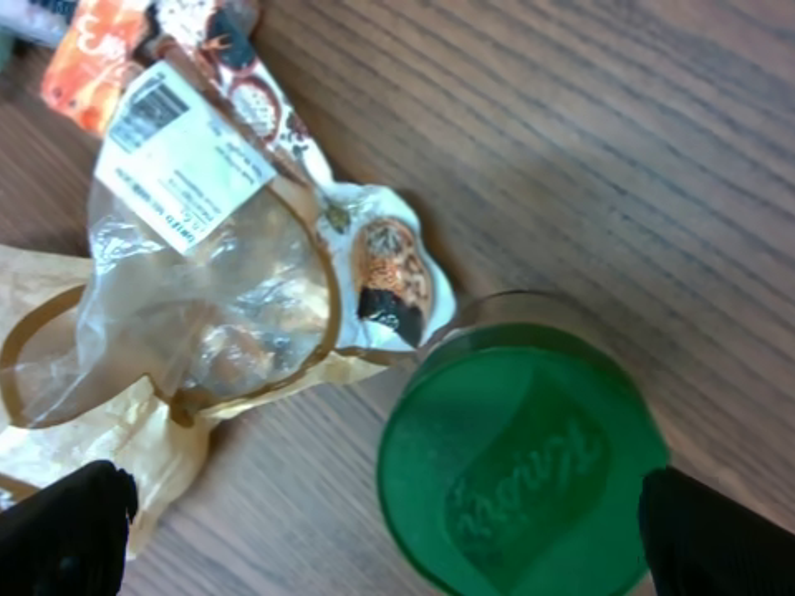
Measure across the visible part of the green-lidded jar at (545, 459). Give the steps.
Physical size ≈ 6.2 cm
Edge pixels: (378, 459), (668, 459)
Apparent size = 668 - 378 = 290 px
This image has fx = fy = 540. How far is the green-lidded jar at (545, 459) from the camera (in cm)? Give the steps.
Distance from the camera = focal length · physical size / apparent size = 540 · 6.2 / 290 = 11.5 cm
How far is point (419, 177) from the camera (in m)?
0.20
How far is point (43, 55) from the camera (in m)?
0.23
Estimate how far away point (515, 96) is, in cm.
18.6
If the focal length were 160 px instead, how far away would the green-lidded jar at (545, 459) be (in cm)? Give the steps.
Distance from the camera = focal length · physical size / apparent size = 160 · 6.2 / 290 = 3.4 cm
